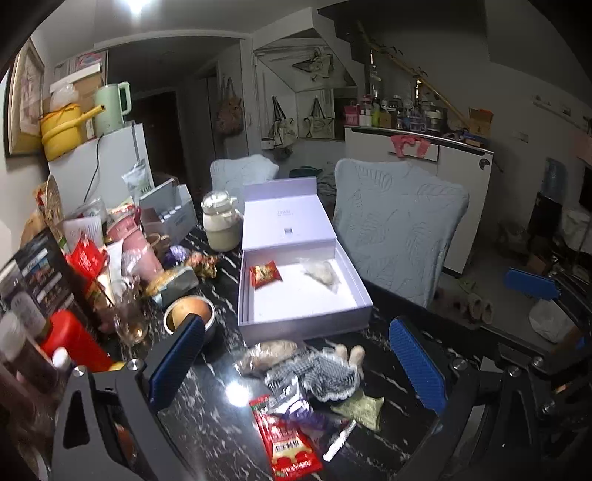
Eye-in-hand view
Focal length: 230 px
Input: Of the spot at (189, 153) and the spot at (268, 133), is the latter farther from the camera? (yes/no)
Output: No
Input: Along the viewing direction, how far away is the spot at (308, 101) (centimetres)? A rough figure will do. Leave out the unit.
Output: 216
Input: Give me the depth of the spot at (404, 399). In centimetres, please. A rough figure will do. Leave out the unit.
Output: 25
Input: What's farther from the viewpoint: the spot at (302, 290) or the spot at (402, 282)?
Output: spot at (402, 282)
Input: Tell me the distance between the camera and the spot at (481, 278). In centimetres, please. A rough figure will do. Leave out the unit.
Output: 139
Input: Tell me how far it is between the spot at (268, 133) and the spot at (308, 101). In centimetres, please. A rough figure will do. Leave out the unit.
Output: 71
